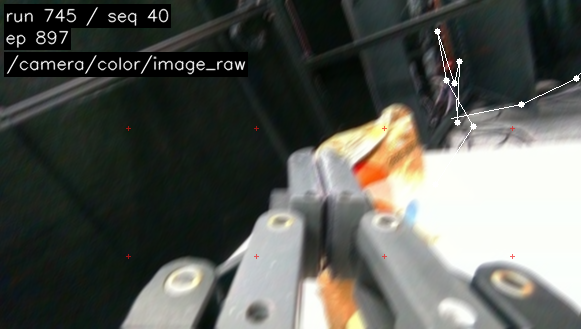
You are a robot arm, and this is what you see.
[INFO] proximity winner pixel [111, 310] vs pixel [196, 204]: pixel [111, 310]
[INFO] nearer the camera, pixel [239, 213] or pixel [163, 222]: pixel [163, 222]
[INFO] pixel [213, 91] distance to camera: 116 cm
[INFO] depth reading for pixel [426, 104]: 159 cm
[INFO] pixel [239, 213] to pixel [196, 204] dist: 18 cm
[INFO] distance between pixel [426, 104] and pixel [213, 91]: 112 cm
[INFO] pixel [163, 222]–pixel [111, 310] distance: 30 cm
